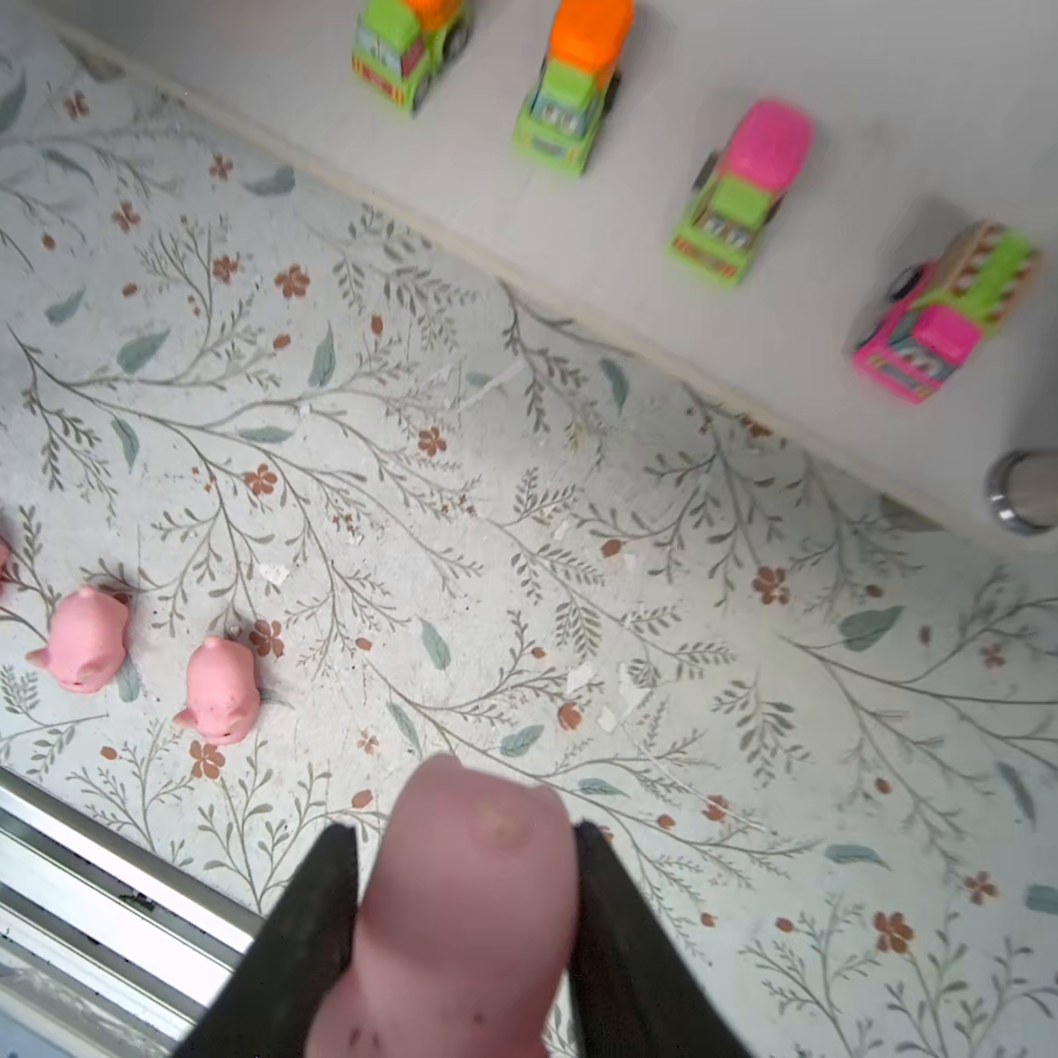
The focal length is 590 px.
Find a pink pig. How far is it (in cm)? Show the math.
Position in the image: (466, 916)
Edge pixels: (363, 901), (563, 971)
Size in pixels = √((563 - 363)² + (971 - 901)²) = 212 px
True size ≈ 2.7 cm
Depth = focal length · true size / size in pixels = 590 · 2.7 / 212 = 7.5 cm
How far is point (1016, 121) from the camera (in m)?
0.230
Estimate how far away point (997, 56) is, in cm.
23.2
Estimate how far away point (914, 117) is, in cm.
23.1
